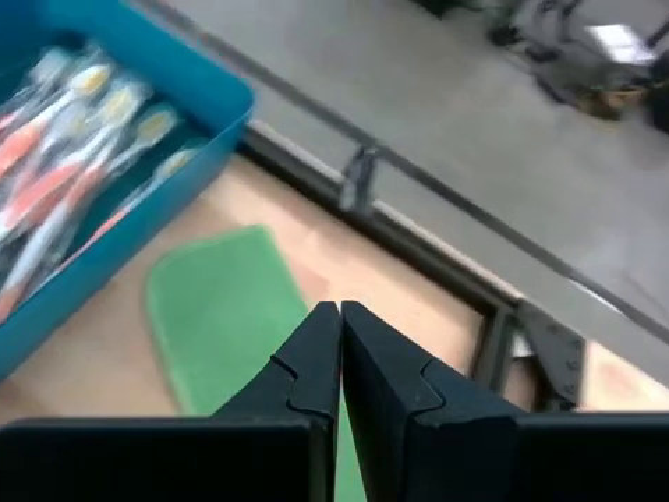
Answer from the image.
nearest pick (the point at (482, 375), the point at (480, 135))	The point at (482, 375).
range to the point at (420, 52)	2.2 m.
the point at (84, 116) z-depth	0.3 m.
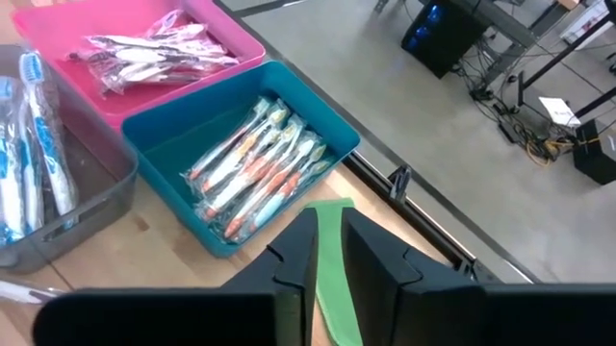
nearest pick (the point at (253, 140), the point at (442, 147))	The point at (253, 140).
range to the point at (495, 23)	2.3 m.
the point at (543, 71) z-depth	2.7 m.
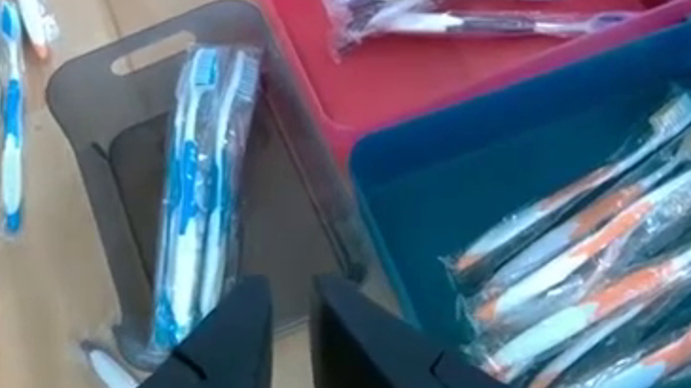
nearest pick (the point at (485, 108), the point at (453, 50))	The point at (485, 108).
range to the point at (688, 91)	0.4 m.
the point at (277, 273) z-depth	0.4 m.
